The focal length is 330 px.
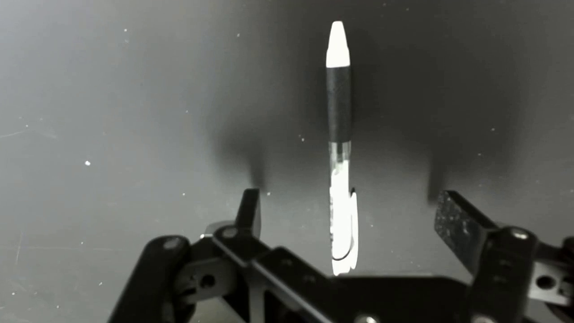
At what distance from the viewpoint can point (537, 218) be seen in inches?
6.83

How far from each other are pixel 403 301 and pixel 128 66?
156 millimetres

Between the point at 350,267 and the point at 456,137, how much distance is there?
0.090 metres

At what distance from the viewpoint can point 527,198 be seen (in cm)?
17.0

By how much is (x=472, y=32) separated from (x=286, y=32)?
83 mm

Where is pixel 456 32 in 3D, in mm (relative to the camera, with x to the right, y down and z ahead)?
(75, -59, 148)

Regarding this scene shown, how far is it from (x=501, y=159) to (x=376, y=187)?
62 mm

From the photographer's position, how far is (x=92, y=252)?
197 millimetres

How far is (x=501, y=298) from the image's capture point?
77 mm

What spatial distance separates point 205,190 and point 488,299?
0.139 metres

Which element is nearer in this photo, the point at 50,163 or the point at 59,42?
the point at 59,42

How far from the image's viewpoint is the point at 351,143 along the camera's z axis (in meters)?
0.166

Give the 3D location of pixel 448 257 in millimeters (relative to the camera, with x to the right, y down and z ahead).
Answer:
(89, 53, 183)

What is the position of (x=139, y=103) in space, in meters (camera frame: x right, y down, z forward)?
(-0.076, -0.030, 0.166)

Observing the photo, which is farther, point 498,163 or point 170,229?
point 170,229

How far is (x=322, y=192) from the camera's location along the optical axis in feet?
0.576

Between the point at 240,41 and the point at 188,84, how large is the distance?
33 mm

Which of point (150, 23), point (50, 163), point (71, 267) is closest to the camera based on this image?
point (150, 23)

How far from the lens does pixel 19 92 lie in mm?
169

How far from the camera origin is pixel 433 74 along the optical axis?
0.154 meters

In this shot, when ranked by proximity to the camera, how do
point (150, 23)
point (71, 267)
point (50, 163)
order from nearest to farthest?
point (150, 23) → point (50, 163) → point (71, 267)

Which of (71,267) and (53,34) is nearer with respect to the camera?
(53,34)

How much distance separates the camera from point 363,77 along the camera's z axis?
0.512 feet
